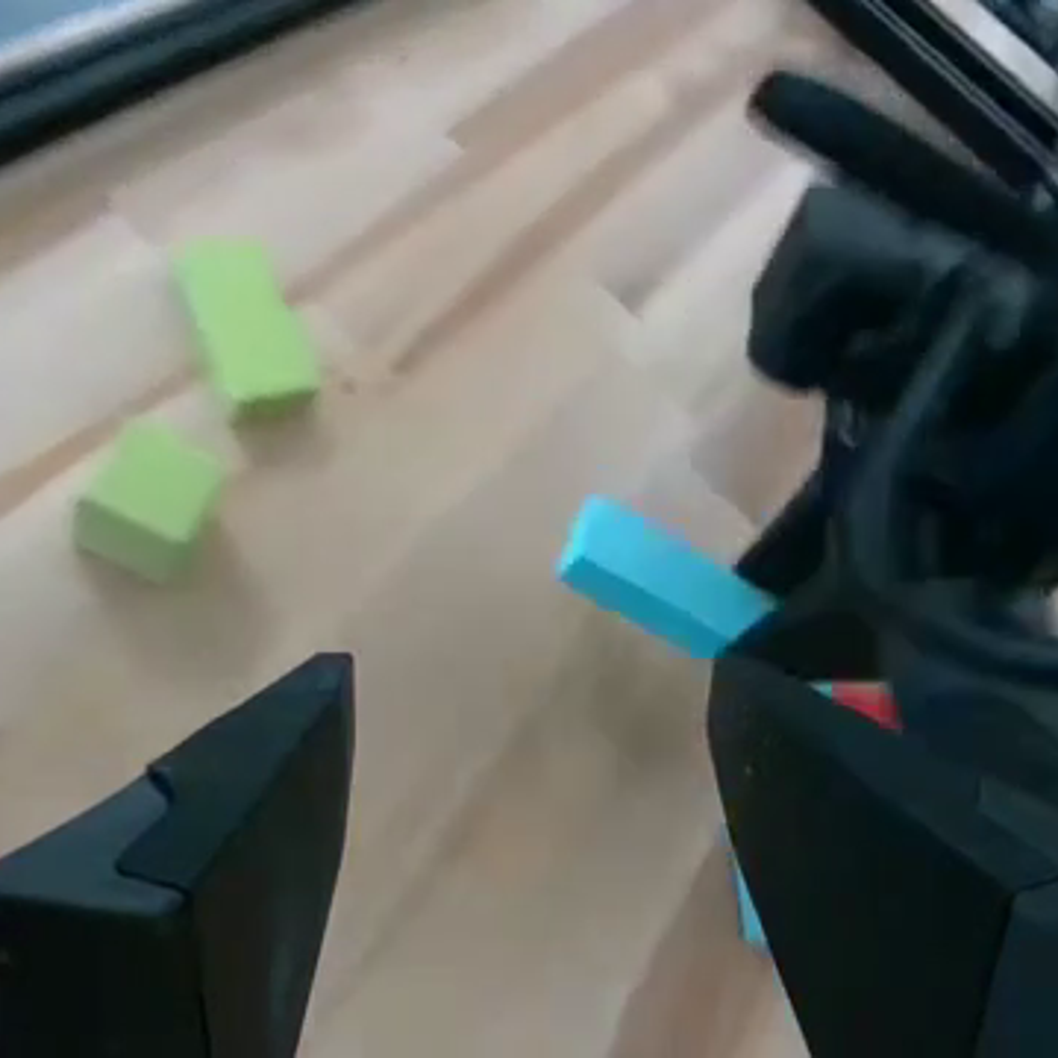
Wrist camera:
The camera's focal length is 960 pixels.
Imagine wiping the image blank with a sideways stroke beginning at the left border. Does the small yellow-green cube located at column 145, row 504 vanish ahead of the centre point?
yes
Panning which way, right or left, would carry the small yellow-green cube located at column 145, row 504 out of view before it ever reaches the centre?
right
